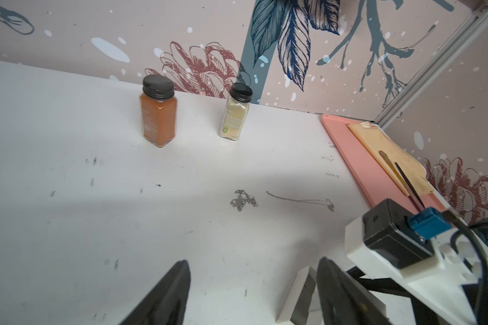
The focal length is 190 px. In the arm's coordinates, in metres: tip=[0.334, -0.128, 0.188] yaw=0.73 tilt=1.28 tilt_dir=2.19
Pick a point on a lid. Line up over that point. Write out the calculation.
Lid: at (157, 87)
Where the gripper would land: (200, 322)
Gap right in the image ≈ -0.124 m
Gap up in the image ≈ 0.233 m
Image right, in the arm's axes = (cos(yaw), sin(yaw)) = (cos(0.73), sin(0.73)) = (0.745, 0.667)
Image up, in the arm's axes = (-sin(yaw), cos(yaw)) = (-0.667, 0.745)
Move = gap right · image right + gap up · image up = -0.124 · (0.745, 0.667) + 0.233 · (-0.667, 0.745) = (-0.248, 0.091) m
Target = tip + move = (0.334, -0.128) + (-0.248, 0.091) = (0.086, -0.037) m
Length of the move = √((-0.248)² + 0.091²) = 0.264 m
Already lined up (within 0.02 m)? 0.264 ≥ 0.02, so no
